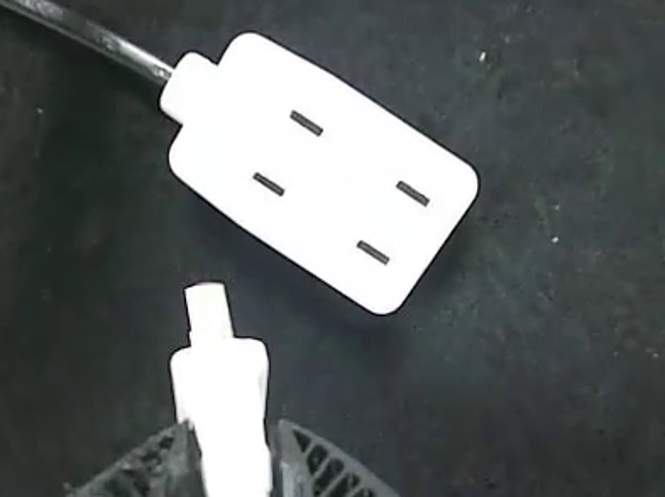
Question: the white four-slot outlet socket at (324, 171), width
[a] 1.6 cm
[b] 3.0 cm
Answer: [b] 3.0 cm

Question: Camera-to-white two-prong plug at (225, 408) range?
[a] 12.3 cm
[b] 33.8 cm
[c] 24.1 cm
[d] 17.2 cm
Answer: [a] 12.3 cm

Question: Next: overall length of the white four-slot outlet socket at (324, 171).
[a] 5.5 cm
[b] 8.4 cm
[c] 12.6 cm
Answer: [a] 5.5 cm

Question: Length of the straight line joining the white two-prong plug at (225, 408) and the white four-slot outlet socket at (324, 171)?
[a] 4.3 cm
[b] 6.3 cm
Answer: [a] 4.3 cm

